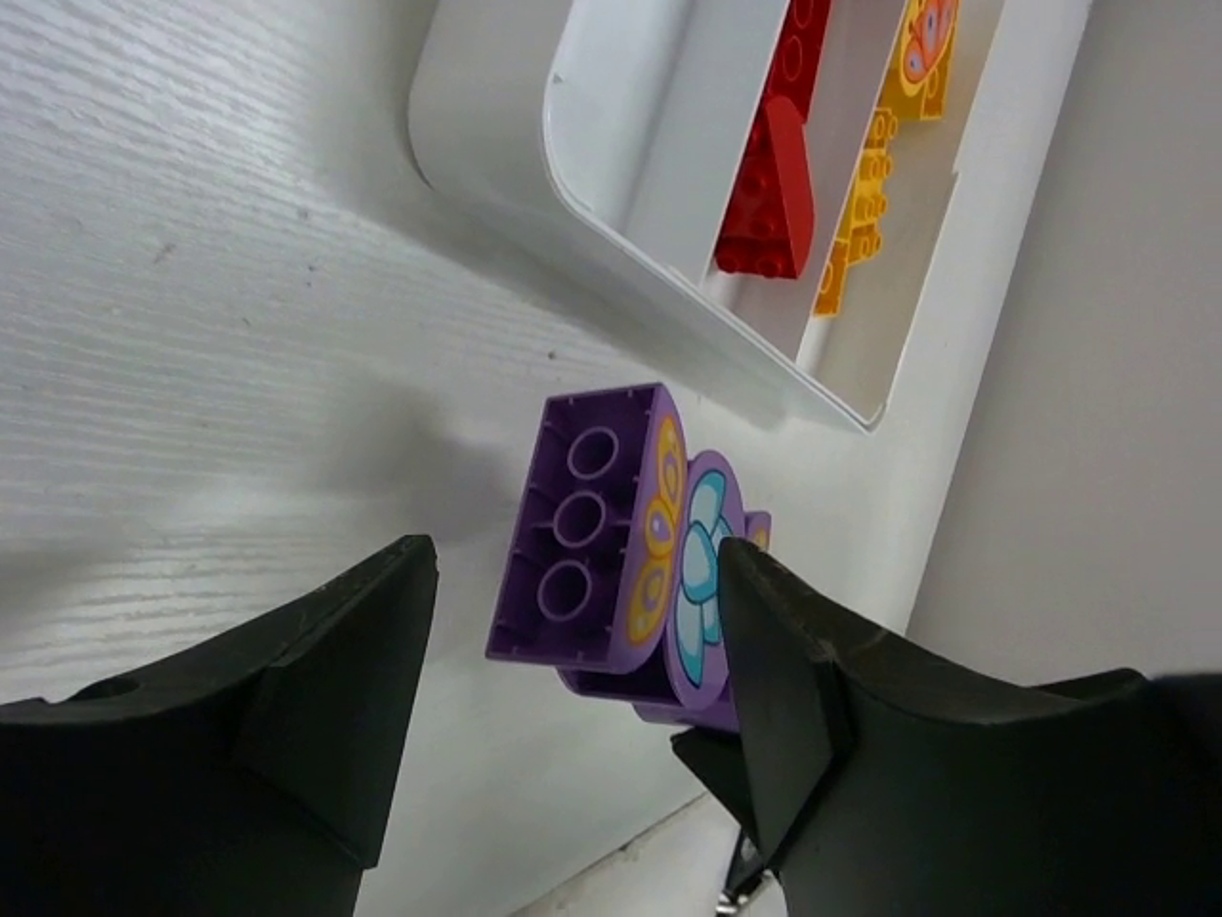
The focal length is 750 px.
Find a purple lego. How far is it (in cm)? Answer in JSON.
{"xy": [608, 591], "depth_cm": 15.0}
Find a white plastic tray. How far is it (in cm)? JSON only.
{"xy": [587, 123], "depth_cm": 20.3}
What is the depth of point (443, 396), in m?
0.195
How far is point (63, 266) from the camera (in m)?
0.123
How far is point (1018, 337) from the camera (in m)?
0.757
